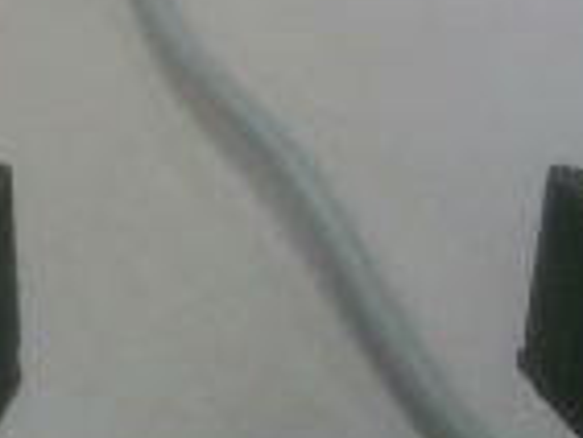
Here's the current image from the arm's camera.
the spot at pixel (477, 22) observed depth:
230 mm
the spot at pixel (274, 423) camera range:
171 mm
farther item, the spot at pixel (539, 150) vs the spot at pixel (386, 398):
the spot at pixel (539, 150)
